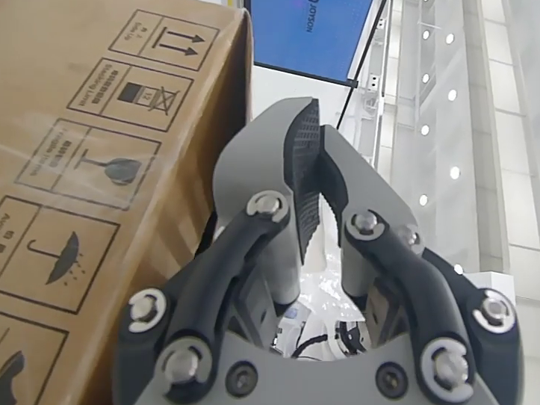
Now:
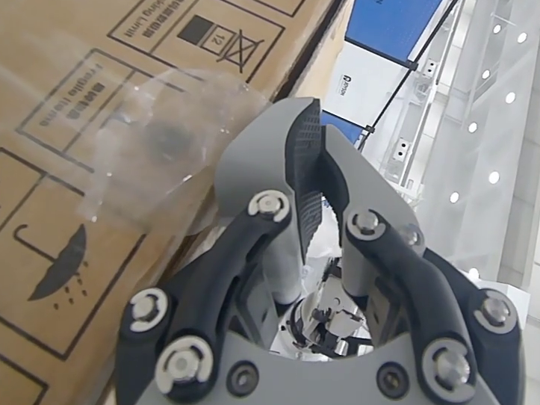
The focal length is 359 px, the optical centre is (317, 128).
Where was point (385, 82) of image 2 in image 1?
[332, 104]
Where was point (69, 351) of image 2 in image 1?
[79, 308]
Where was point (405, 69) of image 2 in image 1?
[348, 88]
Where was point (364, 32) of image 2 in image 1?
[302, 61]
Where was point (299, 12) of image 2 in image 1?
[202, 67]
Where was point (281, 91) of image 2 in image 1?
[198, 123]
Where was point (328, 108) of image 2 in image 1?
hidden
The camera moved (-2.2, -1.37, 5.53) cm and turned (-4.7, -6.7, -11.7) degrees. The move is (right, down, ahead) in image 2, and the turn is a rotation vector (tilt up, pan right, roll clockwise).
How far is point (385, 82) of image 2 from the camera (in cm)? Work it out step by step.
In image 1: (332, 104)
Lens distortion: small
Without the rotation = (332, 104) rotated by (4.7, 6.7, 11.7) degrees = (382, 82)
Shift in x = 382 - 385 = -3 px, too small to triangulate
Depth ≈ 344.7 cm
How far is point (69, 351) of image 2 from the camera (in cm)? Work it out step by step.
In image 1: (79, 308)
Lens distortion: too large to triangulate
Depth ≈ 7.7 cm
